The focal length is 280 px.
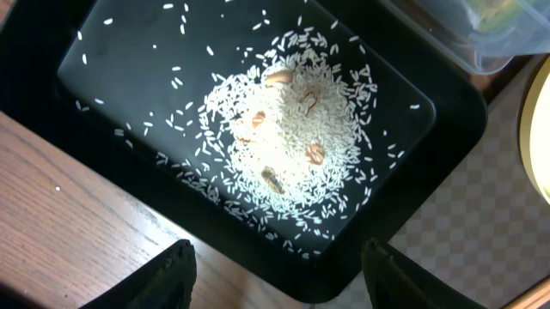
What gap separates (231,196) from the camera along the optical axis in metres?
0.22

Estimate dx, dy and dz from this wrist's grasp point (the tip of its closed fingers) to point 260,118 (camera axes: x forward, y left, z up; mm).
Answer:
(110, 11, 61)

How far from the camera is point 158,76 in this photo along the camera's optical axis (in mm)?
202

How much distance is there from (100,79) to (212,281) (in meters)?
0.19

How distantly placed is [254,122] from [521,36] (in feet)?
0.59

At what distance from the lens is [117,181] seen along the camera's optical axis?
0.595 feet

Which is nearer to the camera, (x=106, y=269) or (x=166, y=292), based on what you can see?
(x=166, y=292)

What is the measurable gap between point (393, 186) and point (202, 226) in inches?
5.85

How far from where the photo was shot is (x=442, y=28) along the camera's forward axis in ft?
0.63

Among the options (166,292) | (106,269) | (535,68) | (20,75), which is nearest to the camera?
(166,292)

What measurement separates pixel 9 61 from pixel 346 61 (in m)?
0.22

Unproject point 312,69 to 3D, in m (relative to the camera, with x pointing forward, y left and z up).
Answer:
(0.203, -0.026, 0.062)

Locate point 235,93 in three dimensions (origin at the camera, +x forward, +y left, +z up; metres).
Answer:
(0.204, 0.030, 0.045)

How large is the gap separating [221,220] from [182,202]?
3.3 cm

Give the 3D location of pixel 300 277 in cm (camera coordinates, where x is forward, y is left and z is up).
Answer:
(22.3, -1.9, -9.8)

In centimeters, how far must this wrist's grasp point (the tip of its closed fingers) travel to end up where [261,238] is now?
14.0

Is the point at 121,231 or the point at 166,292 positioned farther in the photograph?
the point at 121,231

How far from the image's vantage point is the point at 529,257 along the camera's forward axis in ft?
0.80

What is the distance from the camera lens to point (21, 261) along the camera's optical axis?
23.4 cm

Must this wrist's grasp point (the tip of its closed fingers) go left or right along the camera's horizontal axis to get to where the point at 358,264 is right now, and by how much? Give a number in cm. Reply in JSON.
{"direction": "right", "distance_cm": 6.0}

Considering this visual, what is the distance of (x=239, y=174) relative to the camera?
219 mm

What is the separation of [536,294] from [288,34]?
1.036 feet

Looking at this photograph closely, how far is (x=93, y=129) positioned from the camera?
20.7 centimetres

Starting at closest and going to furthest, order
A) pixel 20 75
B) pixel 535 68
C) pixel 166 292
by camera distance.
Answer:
pixel 166 292 < pixel 20 75 < pixel 535 68

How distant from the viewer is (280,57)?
0.657 feet

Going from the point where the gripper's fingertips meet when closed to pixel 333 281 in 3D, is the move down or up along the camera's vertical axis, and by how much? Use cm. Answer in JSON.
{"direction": "down", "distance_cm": 6.2}
